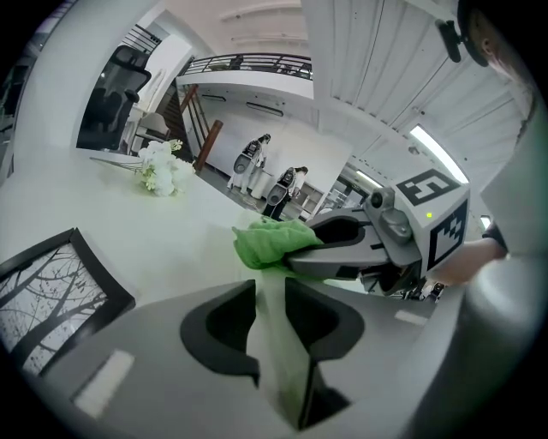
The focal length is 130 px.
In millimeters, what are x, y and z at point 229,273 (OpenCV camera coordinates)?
(-58, 79, 169)

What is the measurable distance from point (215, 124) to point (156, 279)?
10.914 feet

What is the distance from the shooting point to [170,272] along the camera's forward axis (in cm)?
11.8

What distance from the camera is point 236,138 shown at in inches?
138.42

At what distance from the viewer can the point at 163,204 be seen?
21.3cm

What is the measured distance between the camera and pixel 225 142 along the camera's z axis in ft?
11.887

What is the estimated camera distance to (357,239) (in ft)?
0.383

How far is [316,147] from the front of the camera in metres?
3.084

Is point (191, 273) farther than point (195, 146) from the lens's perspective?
No

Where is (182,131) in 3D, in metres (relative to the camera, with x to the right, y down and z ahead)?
(-2.187, -2.144, 2.522)

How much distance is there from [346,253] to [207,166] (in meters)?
4.544

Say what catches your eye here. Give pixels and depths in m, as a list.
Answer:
- cloth [265, 243]: 0.123 m

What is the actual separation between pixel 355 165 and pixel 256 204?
135.80 inches

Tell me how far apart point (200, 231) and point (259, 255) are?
5.92 inches

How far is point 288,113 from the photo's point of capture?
3.050 metres

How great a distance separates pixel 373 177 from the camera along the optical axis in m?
3.403

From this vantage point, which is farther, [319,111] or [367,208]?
[319,111]

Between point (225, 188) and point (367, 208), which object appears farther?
point (225, 188)
